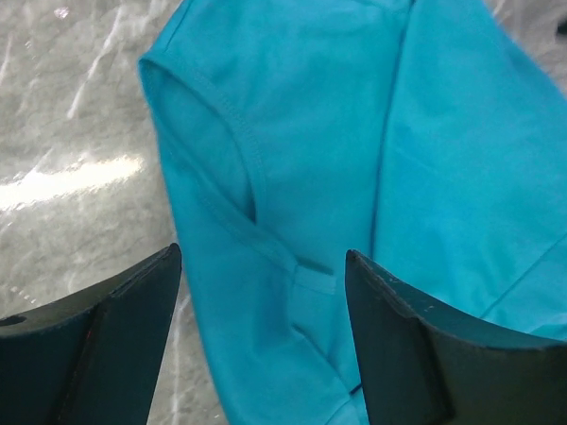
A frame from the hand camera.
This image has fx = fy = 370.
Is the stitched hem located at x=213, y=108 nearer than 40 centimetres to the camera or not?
Yes.

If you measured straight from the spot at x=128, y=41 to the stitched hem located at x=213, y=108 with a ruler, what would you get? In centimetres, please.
About 7.1 centimetres.

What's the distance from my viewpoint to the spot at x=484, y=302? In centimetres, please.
About 33.8 centimetres.

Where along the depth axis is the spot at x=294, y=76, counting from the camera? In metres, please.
About 0.279 metres.

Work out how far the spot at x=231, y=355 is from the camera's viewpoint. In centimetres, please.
About 26.9 centimetres.

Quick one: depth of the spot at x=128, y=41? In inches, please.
About 9.6 inches.

